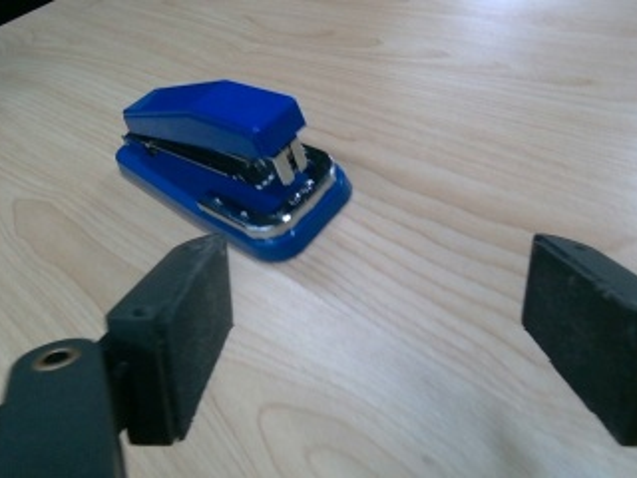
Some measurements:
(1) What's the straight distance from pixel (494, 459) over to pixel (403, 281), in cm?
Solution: The distance is about 6.7 cm.
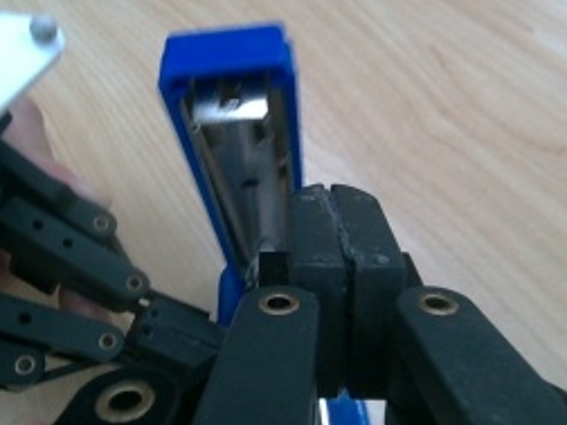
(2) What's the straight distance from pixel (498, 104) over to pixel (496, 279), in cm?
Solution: The distance is about 10.4 cm.
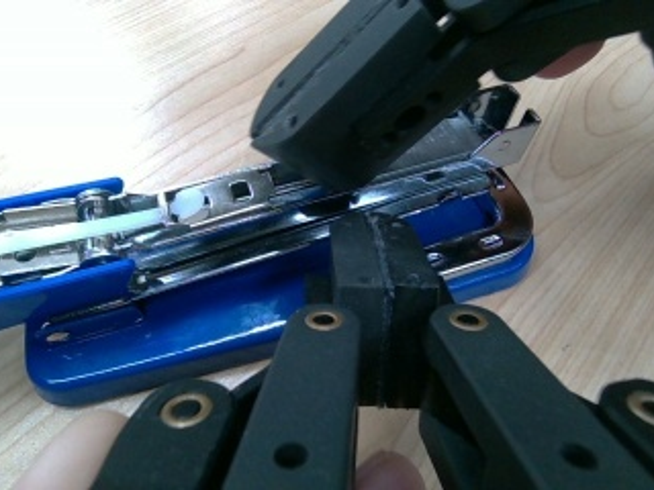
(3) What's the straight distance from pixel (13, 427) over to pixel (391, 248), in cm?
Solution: The distance is about 9.5 cm.
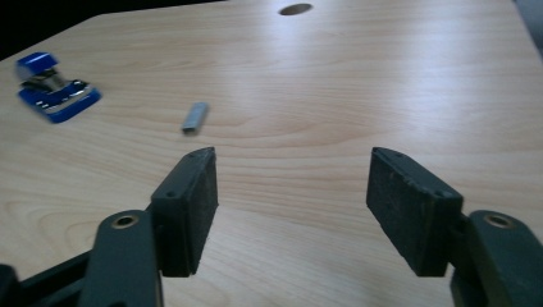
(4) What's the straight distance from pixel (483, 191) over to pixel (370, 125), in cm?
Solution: The distance is about 7.5 cm.
